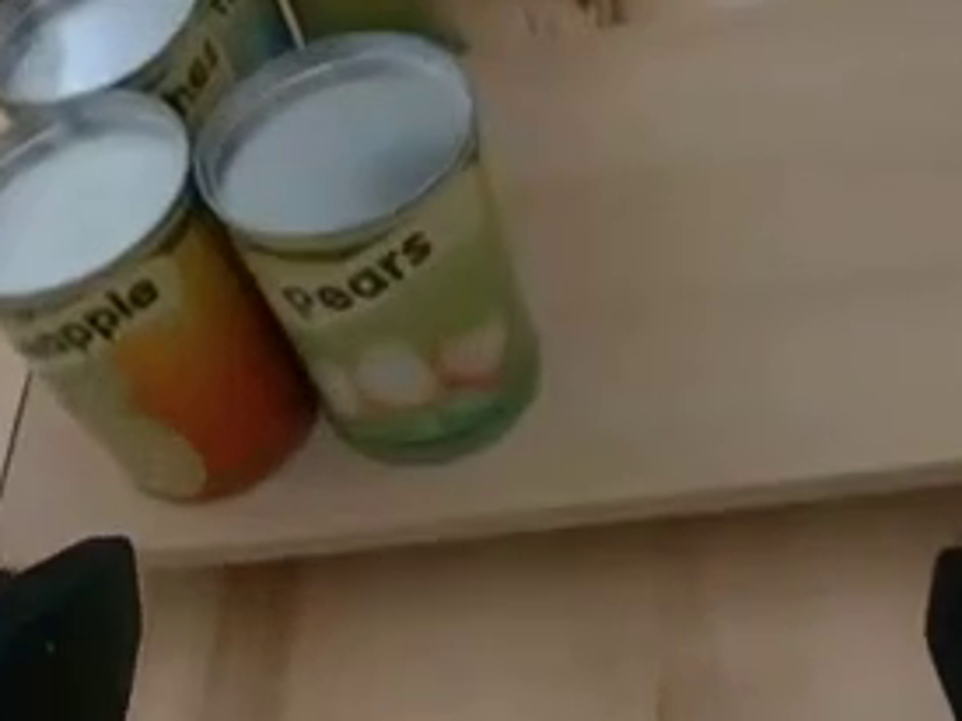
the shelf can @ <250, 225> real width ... 6.2cm
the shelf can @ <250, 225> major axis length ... 11.5cm
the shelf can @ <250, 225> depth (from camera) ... 25.7cm
